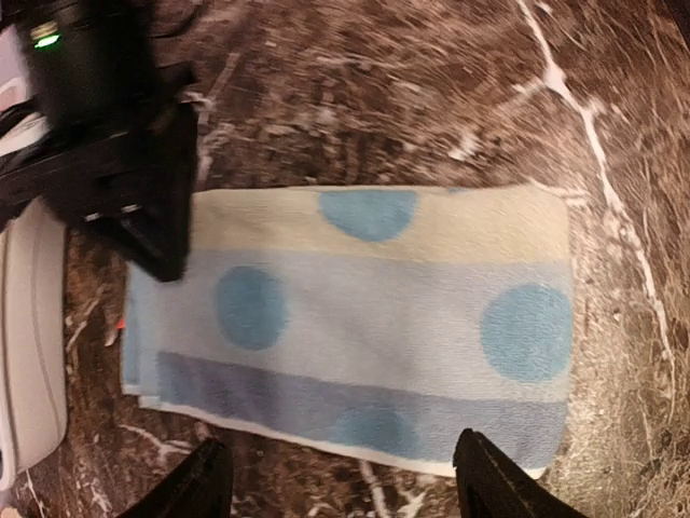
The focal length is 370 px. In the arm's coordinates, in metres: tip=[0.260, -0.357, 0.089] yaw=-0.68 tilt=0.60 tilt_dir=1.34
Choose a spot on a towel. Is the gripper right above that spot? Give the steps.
Towel: at (362, 323)
Going straight down, the gripper lands at: (389, 393)
Error right in the picture ~ -0.012 m
Error up in the picture ~ 0.033 m
Picture right, in the arm's axes = (cos(yaw), sin(yaw)) = (cos(-0.68), sin(-0.68)) = (0.778, -0.629)
Picture up, in the arm's axes = (-sin(yaw), cos(yaw)) = (0.629, 0.778)
Move = error right * picture right + error up * picture up = -0.012 * (0.778, -0.629) + 0.033 * (0.629, 0.778) = (0.011, 0.033) m
New position = tip + move = (0.260, -0.357) + (0.011, 0.033) = (0.271, -0.324) m
Length of the move = sqrt(0.011**2 + 0.033**2) = 0.035 m
Lined up (within 0.02 m)? 0.035 >= 0.02, so no
